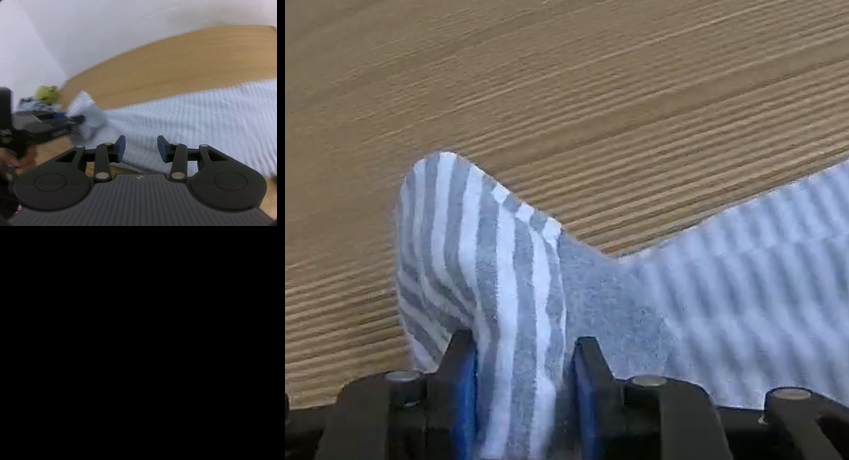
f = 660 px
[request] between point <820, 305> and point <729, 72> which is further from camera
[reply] point <729, 72>
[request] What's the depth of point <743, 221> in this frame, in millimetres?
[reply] 253
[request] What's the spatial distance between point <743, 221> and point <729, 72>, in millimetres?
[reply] 103
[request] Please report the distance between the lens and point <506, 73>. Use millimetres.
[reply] 370
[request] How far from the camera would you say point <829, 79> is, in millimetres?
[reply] 297
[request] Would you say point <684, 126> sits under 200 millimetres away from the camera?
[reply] Nope.
